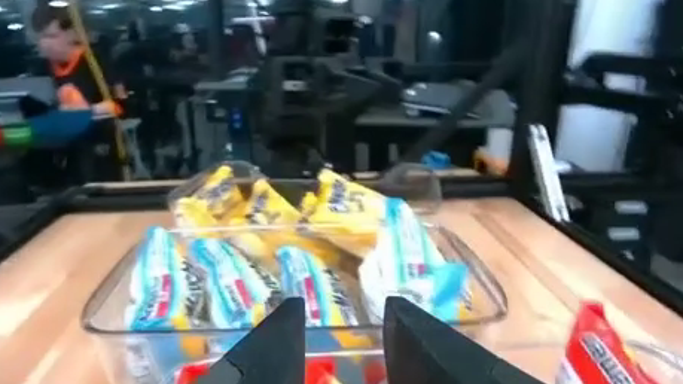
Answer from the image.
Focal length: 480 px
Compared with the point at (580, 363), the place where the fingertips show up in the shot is higher.
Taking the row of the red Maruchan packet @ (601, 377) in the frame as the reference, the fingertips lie above it.
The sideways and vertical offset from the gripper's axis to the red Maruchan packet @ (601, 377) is 0.108 m to the right and 0.061 m down.
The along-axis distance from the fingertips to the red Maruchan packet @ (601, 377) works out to 0.059 m.
